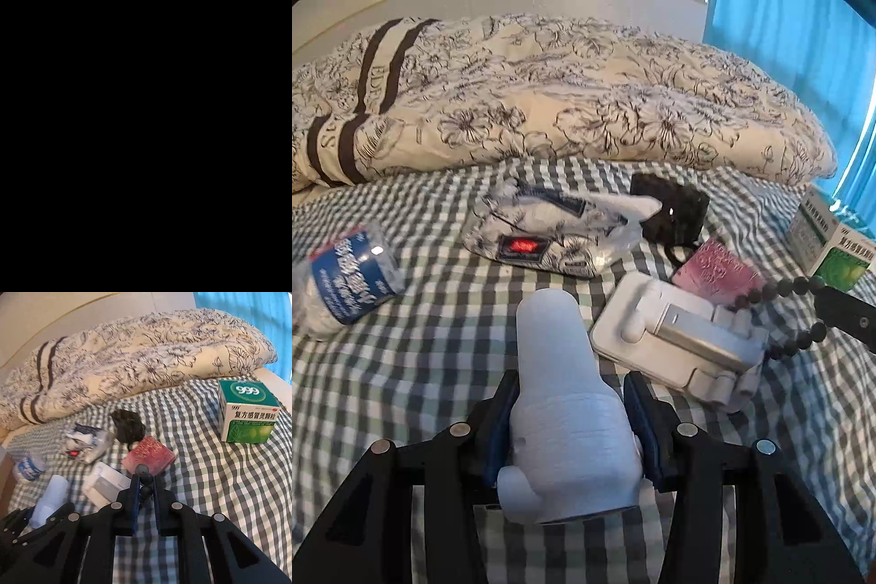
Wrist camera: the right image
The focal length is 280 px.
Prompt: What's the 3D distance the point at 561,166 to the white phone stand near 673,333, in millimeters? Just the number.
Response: 247

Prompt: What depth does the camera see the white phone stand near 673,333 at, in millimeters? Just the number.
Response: 149

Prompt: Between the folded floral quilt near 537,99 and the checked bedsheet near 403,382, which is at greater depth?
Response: folded floral quilt

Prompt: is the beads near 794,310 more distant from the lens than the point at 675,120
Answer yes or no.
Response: no

